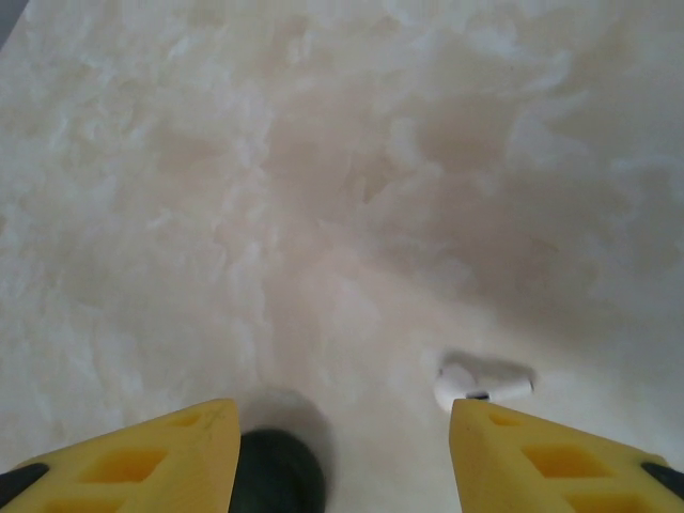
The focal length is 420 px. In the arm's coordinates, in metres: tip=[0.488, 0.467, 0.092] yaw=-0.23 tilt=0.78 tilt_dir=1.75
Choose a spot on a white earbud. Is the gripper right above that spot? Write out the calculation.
White earbud: at (484, 382)
Where the gripper would land: (415, 398)
Gap right in the picture ≈ 0.025 m
Gap up in the picture ≈ 0.006 m
Picture right, in the arm's axes = (cos(yaw), sin(yaw)) = (cos(-0.23), sin(-0.23)) = (0.974, -0.228)
Picture up, in the arm's axes = (-sin(yaw), cos(yaw)) = (0.228, 0.974)
Move = gap right × picture right + gap up × picture up = 0.025 × (0.974, -0.228) + 0.006 × (0.228, 0.974) = (0.026, 0.000) m
Goal = tip + move = (0.488, 0.467) + (0.026, 0.000) = (0.514, 0.467) m
Distance to move = √(0.026² + 0.000²) = 0.026 m
Lined up (within 0.02 m)? 0.026 ≥ 0.02, so no
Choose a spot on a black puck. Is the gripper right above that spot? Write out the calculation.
Black puck: at (281, 470)
Where the gripper would land: (415, 398)
Gap right in the picture ≈ -0.047 m
Gap up in the picture ≈ -0.025 m
Picture right, in the arm's axes = (cos(yaw), sin(yaw)) = (cos(-0.23), sin(-0.23)) = (0.974, -0.228)
Picture up, in the arm's axes = (-sin(yaw), cos(yaw)) = (0.228, 0.974)
Move = gap right × picture right + gap up × picture up = -0.047 × (0.974, -0.228) + (-0.025) × (0.228, 0.974) = (-0.051, -0.014) m
Goal = tip + move = (0.488, 0.467) + (-0.051, -0.014) = (0.437, 0.453) m
Distance to move = √((-0.051)² + (-0.014)²) = 0.053 m
Lined up (within 0.02 m)? 0.053 ≥ 0.02, so no
